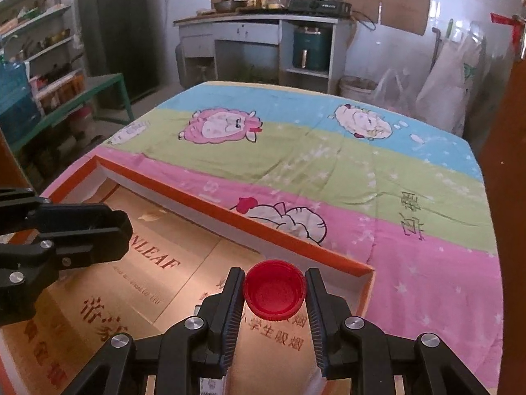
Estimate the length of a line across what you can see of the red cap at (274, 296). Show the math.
Actual size ≈ 3.0 cm
Endpoints: (274, 259), (274, 321)
Size in the image = 321 - 259 = 62 px
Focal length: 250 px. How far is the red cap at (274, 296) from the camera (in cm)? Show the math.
Distance from the camera = focal length · actual size / size in the image = 250 · 3.0 / 62 = 12.1 cm
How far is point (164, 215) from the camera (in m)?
0.207
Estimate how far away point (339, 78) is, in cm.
148.9
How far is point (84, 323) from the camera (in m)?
0.131
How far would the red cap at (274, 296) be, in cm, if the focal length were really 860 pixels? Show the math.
Distance from the camera = focal length · actual size / size in the image = 860 · 3.0 / 62 = 41.6 cm
